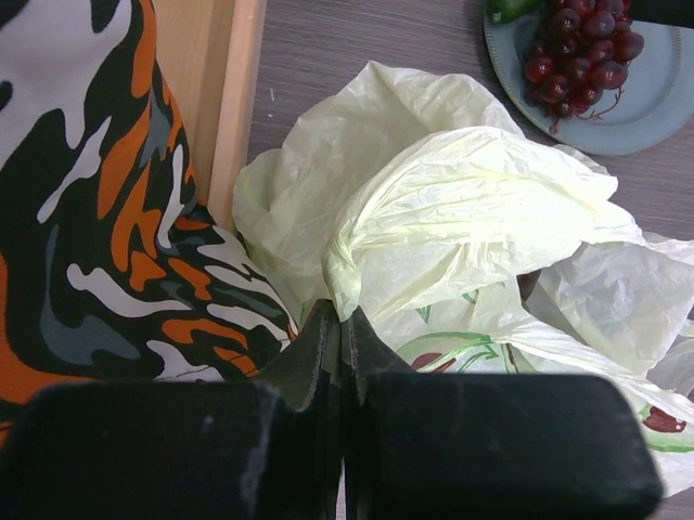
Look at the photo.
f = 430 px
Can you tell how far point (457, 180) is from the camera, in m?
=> 0.159
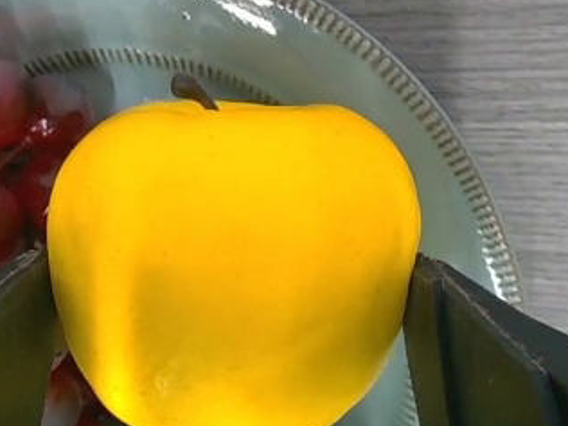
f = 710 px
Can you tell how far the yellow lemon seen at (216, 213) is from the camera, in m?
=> 0.120
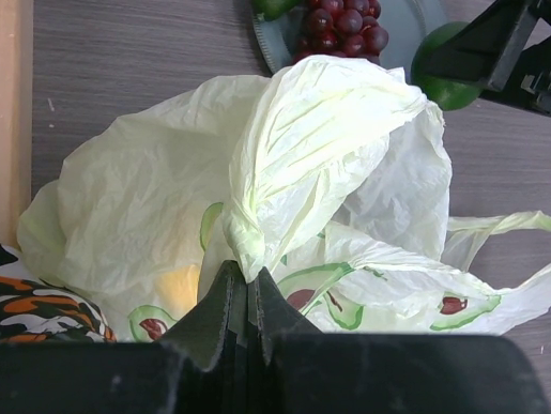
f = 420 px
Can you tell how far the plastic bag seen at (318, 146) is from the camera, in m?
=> 0.149
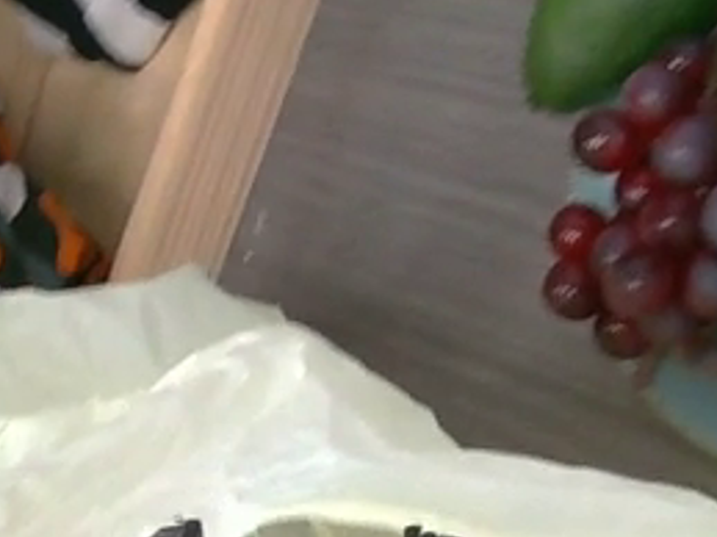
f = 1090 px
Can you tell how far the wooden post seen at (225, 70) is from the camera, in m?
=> 0.518
